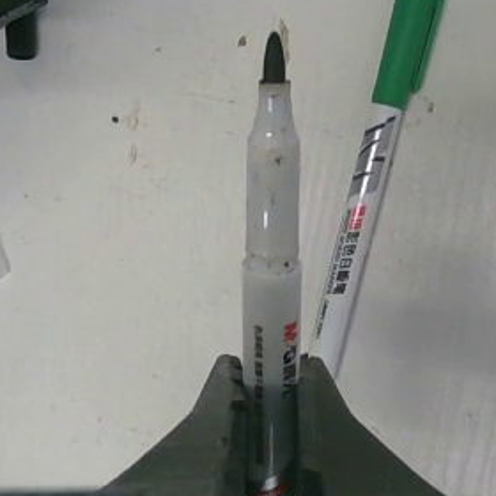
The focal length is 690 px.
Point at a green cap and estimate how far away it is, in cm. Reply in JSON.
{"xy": [418, 2], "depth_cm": 20.8}
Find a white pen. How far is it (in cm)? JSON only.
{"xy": [270, 270], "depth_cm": 11.0}
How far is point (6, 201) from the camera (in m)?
0.295
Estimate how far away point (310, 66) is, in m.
0.234
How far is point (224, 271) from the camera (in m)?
0.254
